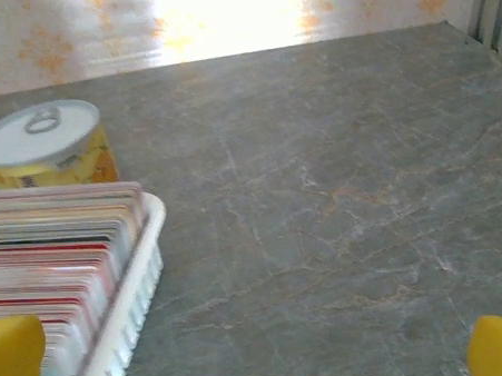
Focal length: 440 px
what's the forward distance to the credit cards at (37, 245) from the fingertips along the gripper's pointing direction Approx. 9 centimetres.
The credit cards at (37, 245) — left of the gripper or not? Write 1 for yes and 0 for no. 1
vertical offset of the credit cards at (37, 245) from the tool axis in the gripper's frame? Down 4 centimetres.
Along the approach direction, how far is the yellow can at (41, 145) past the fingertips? Approx. 17 centimetres.
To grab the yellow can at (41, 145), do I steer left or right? Left.
